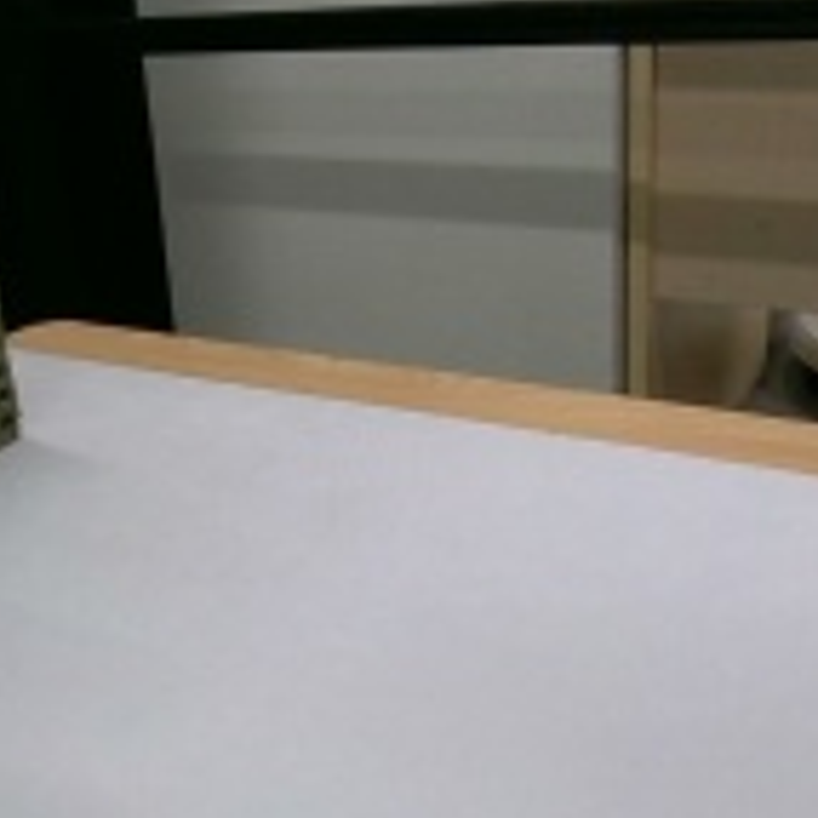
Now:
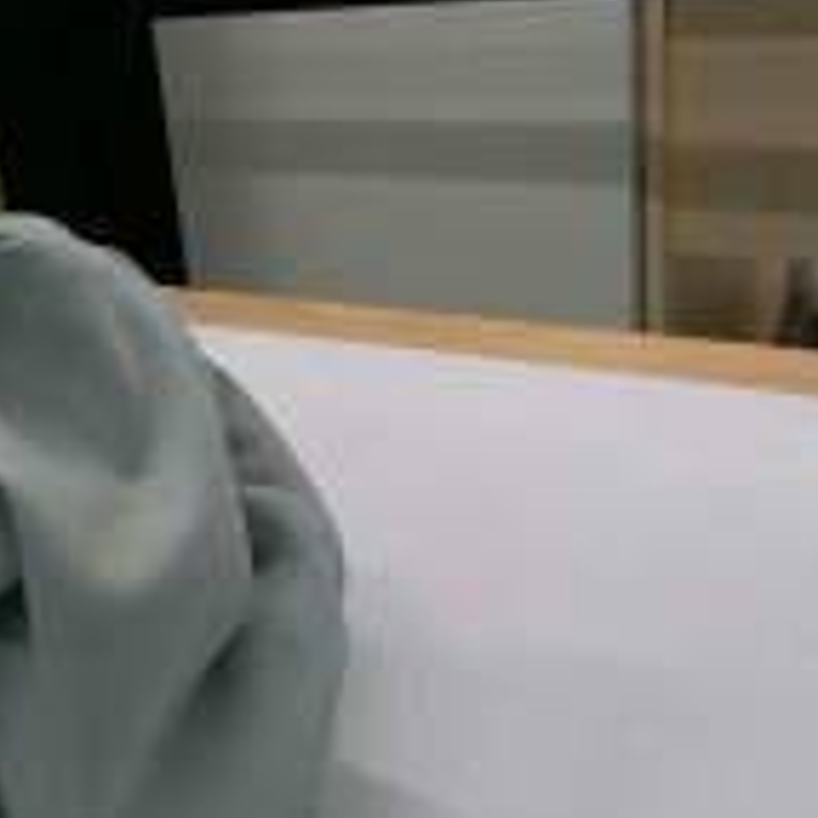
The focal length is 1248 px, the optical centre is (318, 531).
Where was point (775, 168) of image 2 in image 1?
[758, 219]
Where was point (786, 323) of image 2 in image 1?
[765, 370]
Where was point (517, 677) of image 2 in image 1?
[495, 762]
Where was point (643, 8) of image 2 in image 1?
[631, 58]
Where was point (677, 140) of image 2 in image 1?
[662, 187]
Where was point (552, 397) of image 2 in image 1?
[534, 464]
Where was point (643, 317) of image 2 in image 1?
[625, 369]
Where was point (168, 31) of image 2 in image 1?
[159, 66]
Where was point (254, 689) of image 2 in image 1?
moved
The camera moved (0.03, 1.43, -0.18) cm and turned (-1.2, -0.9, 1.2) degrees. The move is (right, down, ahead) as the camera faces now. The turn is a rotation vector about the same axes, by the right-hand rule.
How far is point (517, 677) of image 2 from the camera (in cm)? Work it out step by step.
Match in image 1: (495, 762)
Lens distortion: small
Without the rotation = (495, 762) rotated by (1.2, 0.9, -1.2) degrees = (519, 732)
Disparity in y = 732 - 677 = 55 px
Pixels from centre = 732 - 531 = 201 px
Depth = (focal length * move down - pixels from centre * move ahead) / disparity = (1248 * 1.43 - 201 * (-0.18)) / 55 = (1784.64 - (-36.18)) / 55 = 1820.82 / 55 = 33.1 cm
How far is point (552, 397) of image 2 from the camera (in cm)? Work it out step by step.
Match in image 1: (534, 464)
Lens distortion: small
Without the rotation = (534, 464) rotated by (1.2, 0.9, -1.2) degrees = (553, 433)
Disparity in y = 433 - 397 = 36 px
Pixels from centre = 433 - 531 = -98 px
Depth = (focal length * move down - pixels from centre * move ahead) / disparity = (1248 * 1.43 - (-98) * (-0.18)) / 36 = (1784.64 - 17.64) / 36 = 1767 / 36 = 49.1 cm
